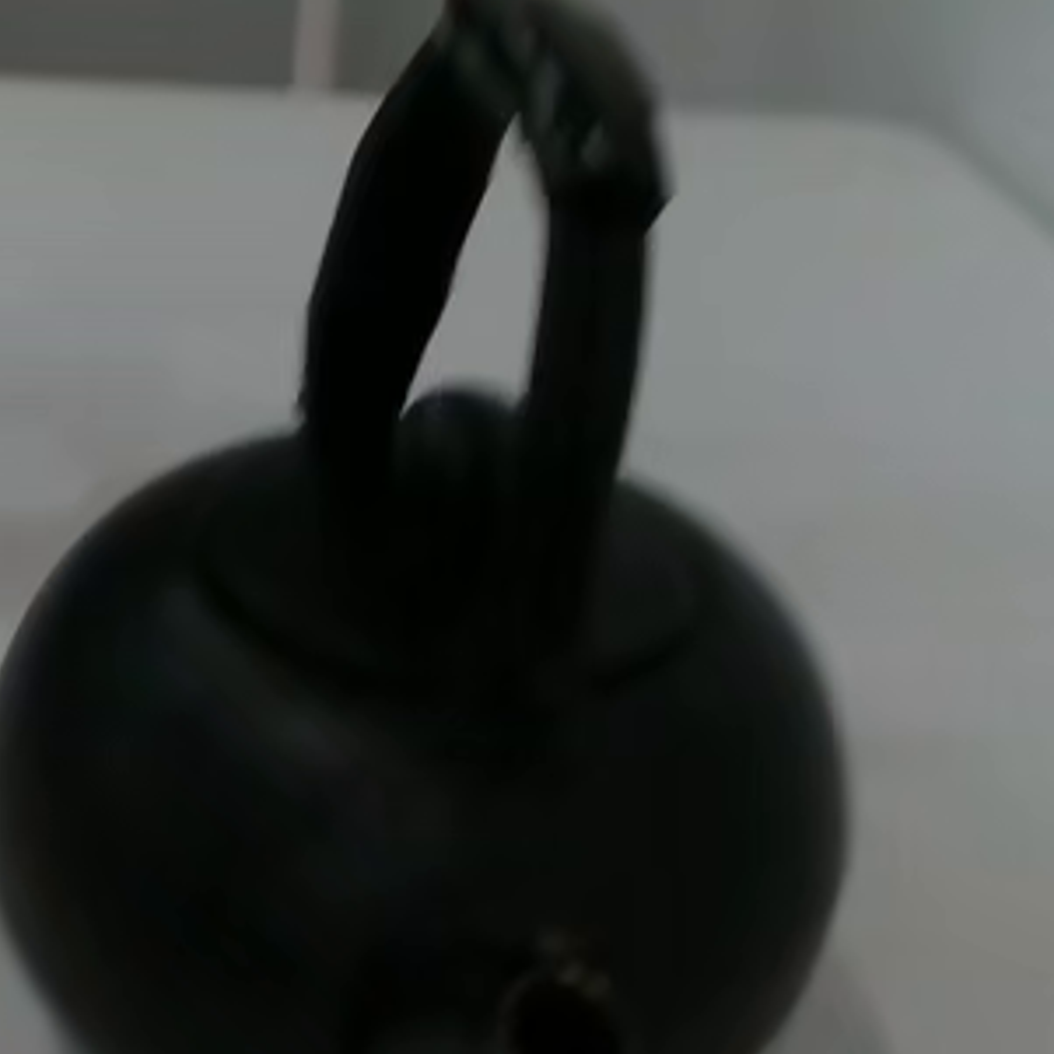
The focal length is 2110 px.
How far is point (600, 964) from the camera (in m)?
0.273
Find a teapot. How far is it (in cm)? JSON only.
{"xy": [404, 852], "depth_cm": 26.6}
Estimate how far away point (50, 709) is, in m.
0.295
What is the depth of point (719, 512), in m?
0.505
